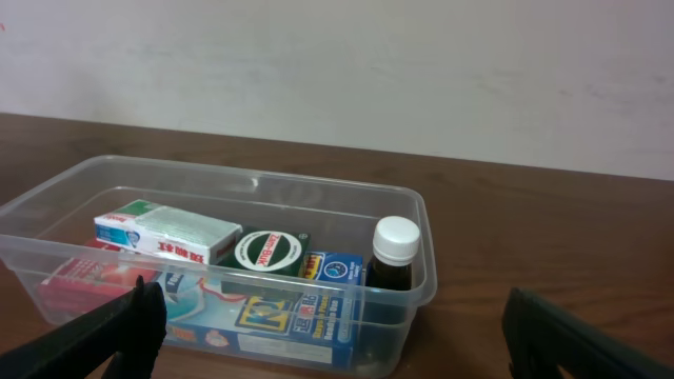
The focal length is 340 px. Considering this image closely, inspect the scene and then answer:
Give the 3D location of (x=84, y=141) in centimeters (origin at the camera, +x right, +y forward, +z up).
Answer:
(-43.7, 59.3, 8.2)

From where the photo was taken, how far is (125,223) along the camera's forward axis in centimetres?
29.7

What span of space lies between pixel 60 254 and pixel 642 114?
751 mm

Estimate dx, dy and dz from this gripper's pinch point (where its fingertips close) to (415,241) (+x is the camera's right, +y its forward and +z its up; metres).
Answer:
(0.054, 0.129, 0.000)

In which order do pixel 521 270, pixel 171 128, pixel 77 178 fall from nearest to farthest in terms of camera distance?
pixel 77 178 < pixel 521 270 < pixel 171 128

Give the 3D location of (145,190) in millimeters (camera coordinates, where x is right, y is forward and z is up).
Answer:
(-189, 342, -2)

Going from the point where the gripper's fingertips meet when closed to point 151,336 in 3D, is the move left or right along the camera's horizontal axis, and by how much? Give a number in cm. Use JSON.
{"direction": "left", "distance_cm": 4.8}

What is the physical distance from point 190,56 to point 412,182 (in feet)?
1.390

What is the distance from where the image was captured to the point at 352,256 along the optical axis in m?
0.325

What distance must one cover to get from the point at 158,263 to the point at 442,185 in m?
0.411

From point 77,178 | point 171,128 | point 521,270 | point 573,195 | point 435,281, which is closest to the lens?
point 435,281

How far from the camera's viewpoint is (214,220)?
31.9 centimetres

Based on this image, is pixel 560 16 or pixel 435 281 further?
pixel 560 16

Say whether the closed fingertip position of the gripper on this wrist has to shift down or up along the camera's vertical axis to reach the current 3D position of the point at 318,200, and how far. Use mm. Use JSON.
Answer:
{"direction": "up", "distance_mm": 23}

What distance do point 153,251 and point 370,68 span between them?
40.7cm

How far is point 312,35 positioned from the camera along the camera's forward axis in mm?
527

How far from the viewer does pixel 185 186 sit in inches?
13.26

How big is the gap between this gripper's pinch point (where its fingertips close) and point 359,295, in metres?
0.118

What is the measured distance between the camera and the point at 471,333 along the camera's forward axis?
29.4cm

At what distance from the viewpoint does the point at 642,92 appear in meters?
0.517

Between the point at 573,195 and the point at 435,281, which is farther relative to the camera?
the point at 573,195

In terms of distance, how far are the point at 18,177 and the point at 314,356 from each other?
1.665 feet

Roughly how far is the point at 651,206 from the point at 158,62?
0.812 metres

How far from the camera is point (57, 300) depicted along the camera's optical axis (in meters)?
0.264

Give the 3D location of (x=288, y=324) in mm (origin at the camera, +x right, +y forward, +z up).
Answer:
(-32, 240, -96)

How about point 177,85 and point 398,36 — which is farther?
point 177,85

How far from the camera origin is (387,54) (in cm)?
52.7
